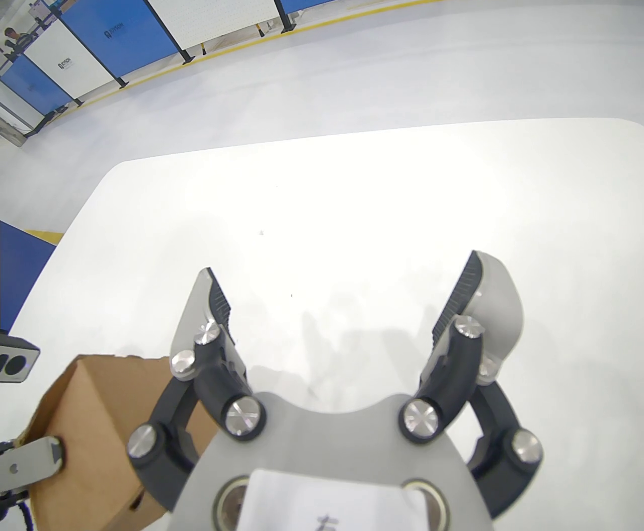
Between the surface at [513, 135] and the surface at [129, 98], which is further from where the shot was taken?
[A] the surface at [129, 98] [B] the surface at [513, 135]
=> [A] the surface at [129, 98]
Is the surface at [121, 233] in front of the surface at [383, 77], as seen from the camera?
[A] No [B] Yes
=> [B] Yes
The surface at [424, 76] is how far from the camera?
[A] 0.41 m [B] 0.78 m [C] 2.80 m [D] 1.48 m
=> [D] 1.48 m
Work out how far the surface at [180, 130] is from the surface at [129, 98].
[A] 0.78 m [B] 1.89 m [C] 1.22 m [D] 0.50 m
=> [B] 1.89 m
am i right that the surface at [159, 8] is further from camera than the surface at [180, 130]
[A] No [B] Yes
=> [B] Yes
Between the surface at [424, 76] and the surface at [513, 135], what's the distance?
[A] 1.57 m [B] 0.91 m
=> [A] 1.57 m
